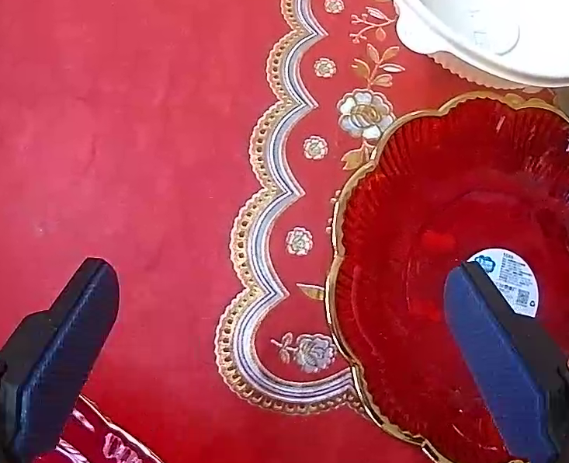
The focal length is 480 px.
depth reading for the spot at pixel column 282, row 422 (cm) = 18.3
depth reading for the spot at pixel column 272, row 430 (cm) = 18.2
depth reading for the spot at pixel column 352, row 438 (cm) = 18.2
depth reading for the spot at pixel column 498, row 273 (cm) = 20.0
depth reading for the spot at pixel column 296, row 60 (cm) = 22.8
